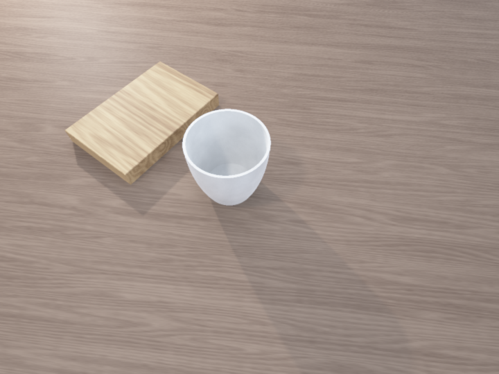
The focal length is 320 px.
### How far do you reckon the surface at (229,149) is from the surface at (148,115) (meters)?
0.135 m.

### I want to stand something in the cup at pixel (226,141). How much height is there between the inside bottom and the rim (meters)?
0.087 m.

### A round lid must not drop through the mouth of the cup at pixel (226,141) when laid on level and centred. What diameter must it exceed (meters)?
0.093 m.

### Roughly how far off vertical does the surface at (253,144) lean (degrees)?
9 degrees.

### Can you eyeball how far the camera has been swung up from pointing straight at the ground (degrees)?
31 degrees.

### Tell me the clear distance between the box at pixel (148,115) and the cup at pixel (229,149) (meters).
0.063 m.

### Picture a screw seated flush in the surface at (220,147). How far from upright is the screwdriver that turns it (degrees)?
77 degrees.

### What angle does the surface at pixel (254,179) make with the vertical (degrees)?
5 degrees.

